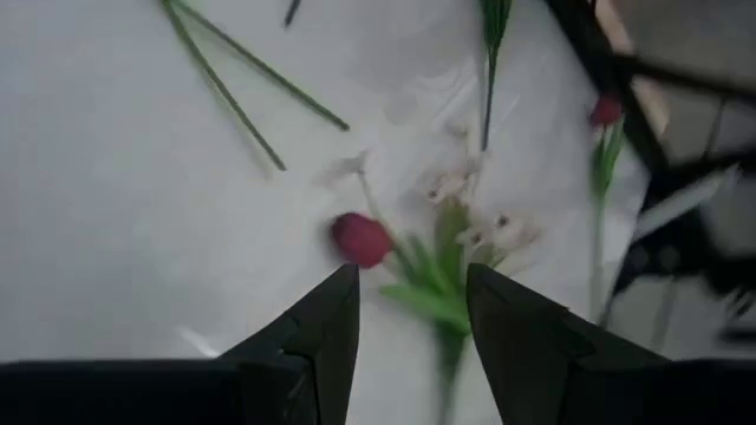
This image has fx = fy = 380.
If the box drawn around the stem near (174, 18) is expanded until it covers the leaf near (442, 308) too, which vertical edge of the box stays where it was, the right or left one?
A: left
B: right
A
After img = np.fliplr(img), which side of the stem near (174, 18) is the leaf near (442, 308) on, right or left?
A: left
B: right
A
